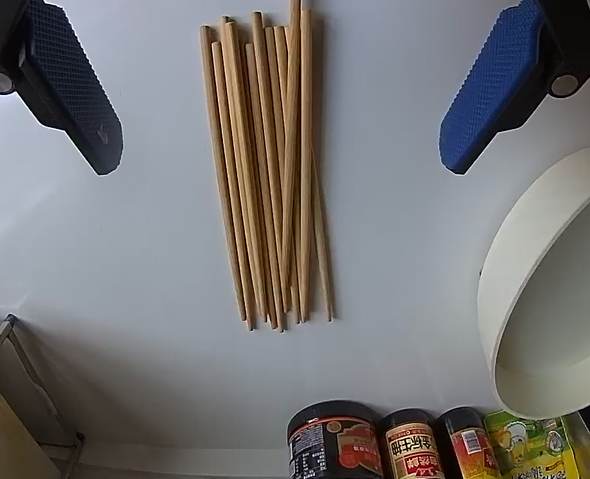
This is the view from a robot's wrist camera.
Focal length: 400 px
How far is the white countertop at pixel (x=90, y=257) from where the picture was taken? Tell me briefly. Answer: Its depth is about 30.6 cm.
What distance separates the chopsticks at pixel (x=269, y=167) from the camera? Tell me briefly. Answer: Depth: 27.1 cm.
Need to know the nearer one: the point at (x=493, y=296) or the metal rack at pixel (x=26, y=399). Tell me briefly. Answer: That would be the point at (x=493, y=296).
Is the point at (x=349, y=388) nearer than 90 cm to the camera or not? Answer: Yes
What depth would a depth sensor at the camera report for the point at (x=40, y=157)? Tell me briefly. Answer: It's roughly 26.1 cm from the lens.
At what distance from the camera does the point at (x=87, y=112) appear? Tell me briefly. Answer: Looks like 8.6 cm.
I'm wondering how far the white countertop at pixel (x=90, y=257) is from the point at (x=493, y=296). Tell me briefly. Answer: Somewhere around 33.1 cm.
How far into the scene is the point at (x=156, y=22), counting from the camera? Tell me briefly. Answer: Roughly 22.4 cm from the viewpoint.
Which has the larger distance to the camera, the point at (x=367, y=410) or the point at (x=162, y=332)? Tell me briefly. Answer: The point at (x=367, y=410) is farther.
